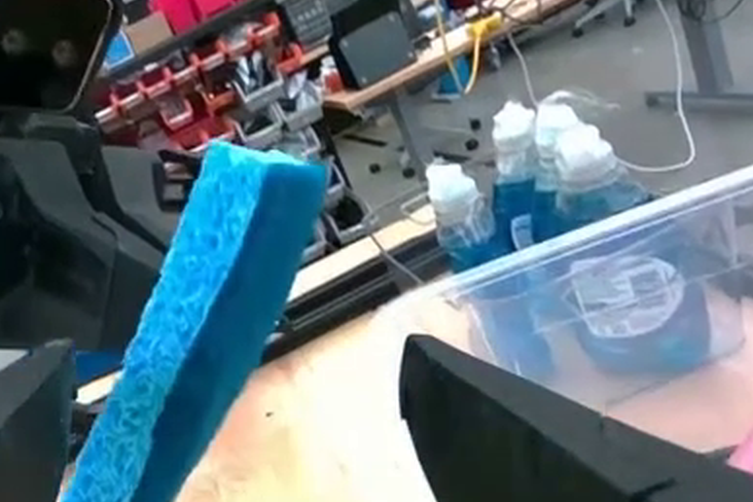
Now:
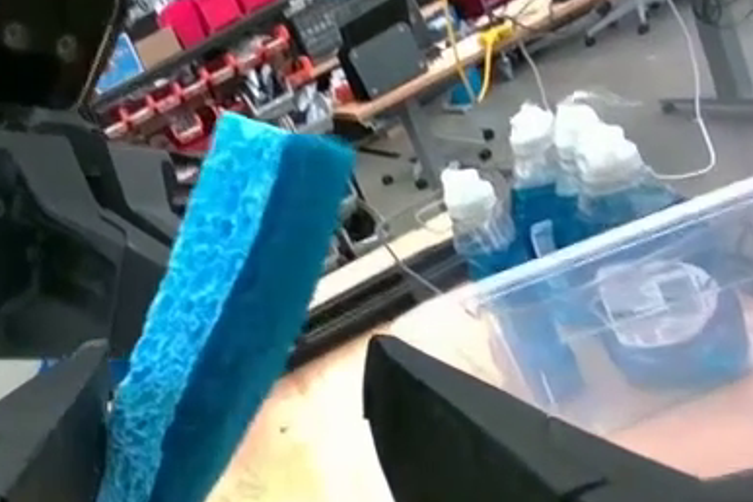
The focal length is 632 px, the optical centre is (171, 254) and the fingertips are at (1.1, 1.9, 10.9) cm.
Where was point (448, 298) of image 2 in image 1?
[430, 289]
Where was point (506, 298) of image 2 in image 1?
[485, 290]
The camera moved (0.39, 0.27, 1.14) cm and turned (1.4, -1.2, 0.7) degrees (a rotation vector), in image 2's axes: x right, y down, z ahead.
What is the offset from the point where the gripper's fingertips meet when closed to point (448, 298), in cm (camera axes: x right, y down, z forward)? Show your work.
Same point in image 1: (430, 289)
Lens distortion: small
Without the rotation = (430, 289) rotated by (-1.4, 1.2, -0.7) degrees = (447, 302)
Shift in y = 302 - 298 = 4 px, too small to triangulate
Estimated depth: about 32.6 cm
Right of the camera = (x - centre x) * depth / focal length = (448 - 171) * 32.6 / 632 = 14.3 cm
Down from the camera = (y - centre y) * depth / focal length = (298 - 254) * 32.6 / 632 = 2.3 cm
From the fingertips = (right, down, depth) - fingertips = (14.3, 2.3, 32.6) - (1.1, 1.9, 10.9) = (13.2, 0.4, 21.7) cm
Between the fingers? no
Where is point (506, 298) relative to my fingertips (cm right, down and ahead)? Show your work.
Same point in image 1: (485, 290)
Lens distortion: small
Without the rotation = (485, 290) rotated by (-1.4, 1.2, -0.7) degrees = (503, 302)
Shift in y = 302 - 298 = 4 px, too small to triangulate
Estimated depth: about 31.6 cm
Right of the camera = (x - centre x) * depth / focal length = (506 - 171) * 31.6 / 632 = 16.8 cm
Down from the camera = (y - centre y) * depth / focal length = (298 - 254) * 31.6 / 632 = 2.2 cm
From the fingertips = (right, down, depth) - fingertips = (16.8, 2.2, 31.6) - (1.1, 1.9, 10.9) = (15.7, 0.3, 20.7) cm
Between the fingers? no
